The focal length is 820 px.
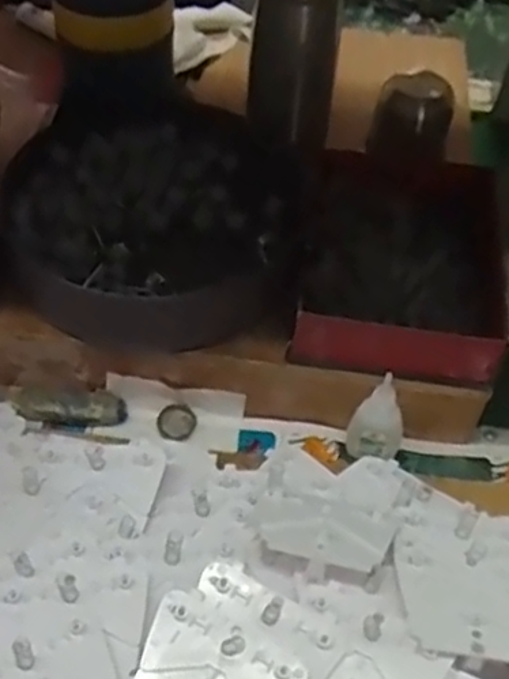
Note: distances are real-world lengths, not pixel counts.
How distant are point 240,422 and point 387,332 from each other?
124mm

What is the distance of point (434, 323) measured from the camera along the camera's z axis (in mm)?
557

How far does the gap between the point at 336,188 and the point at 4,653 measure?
39.2 cm

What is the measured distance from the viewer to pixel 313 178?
62.1 cm

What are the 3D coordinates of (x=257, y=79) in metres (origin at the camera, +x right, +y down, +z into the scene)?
(0.002, -0.190, 0.623)

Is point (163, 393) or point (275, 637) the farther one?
point (163, 393)

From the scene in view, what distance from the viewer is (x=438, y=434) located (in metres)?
0.570

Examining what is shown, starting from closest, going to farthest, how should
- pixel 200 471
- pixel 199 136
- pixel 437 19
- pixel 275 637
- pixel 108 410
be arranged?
pixel 275 637, pixel 200 471, pixel 108 410, pixel 199 136, pixel 437 19

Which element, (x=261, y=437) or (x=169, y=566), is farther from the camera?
(x=261, y=437)

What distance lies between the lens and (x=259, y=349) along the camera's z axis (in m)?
0.546

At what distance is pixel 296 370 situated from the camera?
0.555 meters

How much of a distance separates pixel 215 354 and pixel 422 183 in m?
0.210

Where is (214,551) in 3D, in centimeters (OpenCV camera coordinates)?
(-2.3, 12.1, 45.8)

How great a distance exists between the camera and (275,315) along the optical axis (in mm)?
544

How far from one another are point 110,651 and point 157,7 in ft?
1.527

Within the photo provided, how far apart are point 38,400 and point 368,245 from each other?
9.98 inches

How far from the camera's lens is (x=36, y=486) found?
0.485 meters

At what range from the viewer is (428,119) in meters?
0.666

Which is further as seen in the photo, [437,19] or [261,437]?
[437,19]

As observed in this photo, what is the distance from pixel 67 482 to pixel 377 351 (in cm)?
21.5

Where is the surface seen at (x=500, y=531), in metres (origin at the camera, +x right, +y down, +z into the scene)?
(0.149, 0.117, 0.499)

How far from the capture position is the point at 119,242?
561 mm

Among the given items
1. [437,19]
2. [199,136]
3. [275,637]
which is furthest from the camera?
[437,19]
